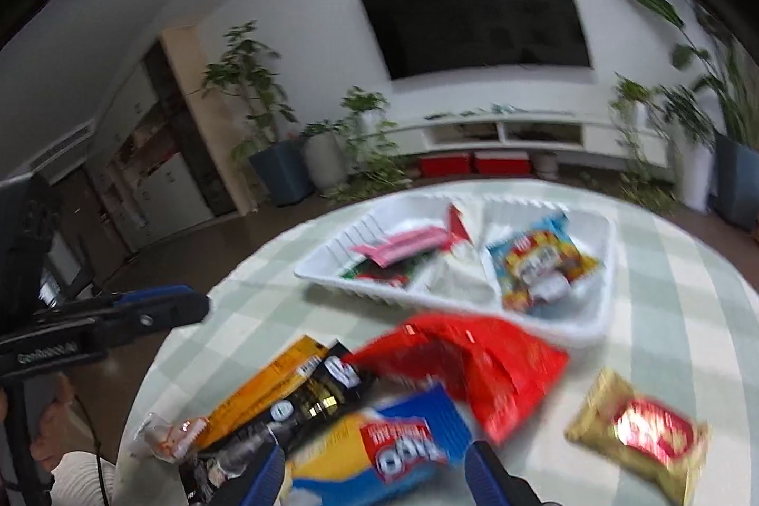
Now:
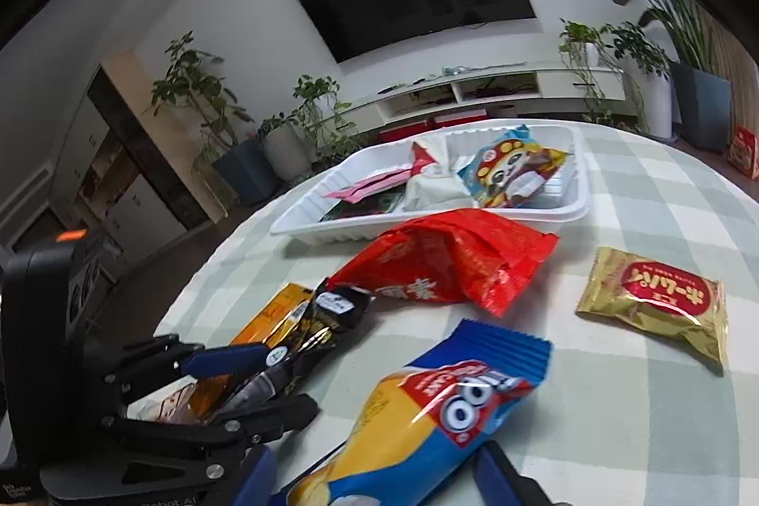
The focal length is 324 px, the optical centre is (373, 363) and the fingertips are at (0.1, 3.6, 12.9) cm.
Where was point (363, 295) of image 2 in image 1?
[372, 374]
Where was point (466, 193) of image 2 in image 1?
[492, 283]
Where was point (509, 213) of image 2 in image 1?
[528, 325]
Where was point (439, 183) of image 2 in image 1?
[467, 269]
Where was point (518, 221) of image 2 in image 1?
[535, 336]
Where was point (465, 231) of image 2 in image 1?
[483, 349]
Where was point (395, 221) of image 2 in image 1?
[417, 301]
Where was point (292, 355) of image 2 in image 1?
[298, 419]
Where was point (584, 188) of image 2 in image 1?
[606, 303]
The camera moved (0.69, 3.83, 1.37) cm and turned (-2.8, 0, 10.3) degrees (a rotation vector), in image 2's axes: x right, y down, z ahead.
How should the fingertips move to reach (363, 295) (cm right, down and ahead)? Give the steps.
Match in image 1: (372, 374)
Lens distortion: small
Without the rotation = (372, 374) rotated by (2.8, 0, -10.3) degrees = (373, 358)
Shift in y = 358 - 295 = 63 px
Pixels from centre = 358 - 363 = -5 px
Depth = (focal length * move down - pixels from centre * move ahead) / shift = (324 * 3.83 - (-5) * 1.37) / 63 = (1240.92 - (-6.85)) / 63 = 1247.77 / 63 = 19.8 cm
Right of the camera = (x - centre x) * depth / focal length = (363 - 373) * 19.8 / 324 = -0.6 cm
Down from the camera = (y - centre y) * depth / focal length = (295 - 363) * 19.8 / 324 = -4.2 cm
Offset = (right, down, depth) - fingertips = (-0.6, -4.2, 19.8) - (0.1, 3.6, 12.9) = (-0.7, -7.8, 6.9) cm
Between the fingers? no
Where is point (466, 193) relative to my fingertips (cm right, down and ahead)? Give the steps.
Match in image 1: (492, 283)
Lens distortion: too large to triangulate
Depth: about 19.2 cm
Right of the camera: about 6.4 cm
Down from the camera: about -11.6 cm
Offset = (right, down, depth) - fingertips = (6.4, -11.6, 19.2) - (0.1, 3.6, 12.9) = (6.3, -15.2, 6.3) cm
Between the fingers? no
